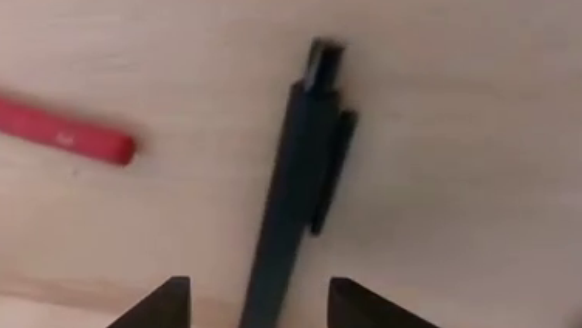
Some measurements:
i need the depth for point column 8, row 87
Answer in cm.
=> About 12.1 centimetres
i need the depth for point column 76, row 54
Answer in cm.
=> About 11.2 centimetres
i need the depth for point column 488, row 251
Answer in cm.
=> About 10.9 centimetres
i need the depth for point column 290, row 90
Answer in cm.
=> About 10.3 centimetres
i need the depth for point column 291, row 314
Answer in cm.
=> About 13.2 centimetres
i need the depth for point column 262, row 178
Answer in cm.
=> About 11.4 centimetres
